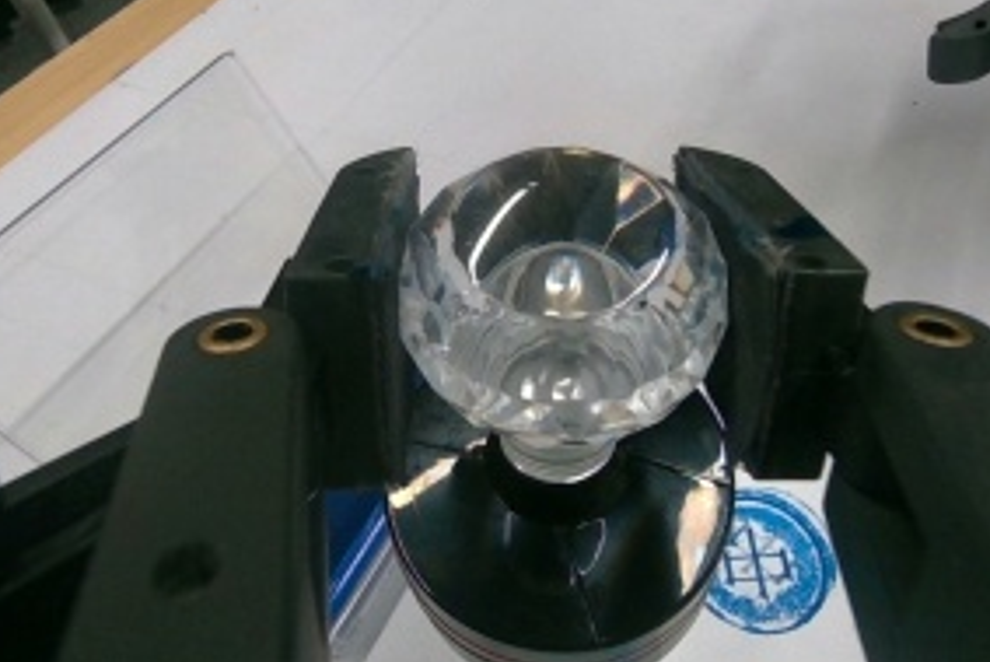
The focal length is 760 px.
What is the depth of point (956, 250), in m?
0.290
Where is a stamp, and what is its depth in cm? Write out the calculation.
Position in the image: (778, 569)
Edges: (758, 630), (796, 499)
Apparent span = √((796 − 758)² + (630 − 499)²) = 136 px
Real span ≈ 4.0 cm
Distance = focal length × real span ÷ apparent span = 760 × 4.0 ÷ 136 = 22.4 cm
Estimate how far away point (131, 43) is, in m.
0.491
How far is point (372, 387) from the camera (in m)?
0.082
